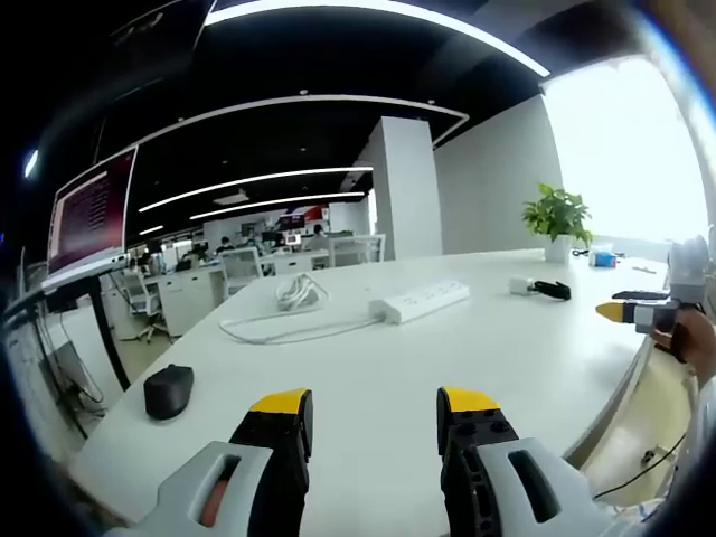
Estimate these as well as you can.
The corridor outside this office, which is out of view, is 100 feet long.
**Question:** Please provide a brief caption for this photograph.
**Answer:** Gripper above a white office table

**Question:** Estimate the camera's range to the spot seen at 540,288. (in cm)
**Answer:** 42 centimeters.

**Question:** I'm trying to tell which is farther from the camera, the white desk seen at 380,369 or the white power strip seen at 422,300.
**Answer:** The white power strip.

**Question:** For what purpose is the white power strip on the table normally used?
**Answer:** It is normally used to supply electricity to several devices from a single outlet.

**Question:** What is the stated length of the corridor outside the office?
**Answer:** 100 feet

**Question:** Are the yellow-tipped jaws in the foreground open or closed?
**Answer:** They are open.

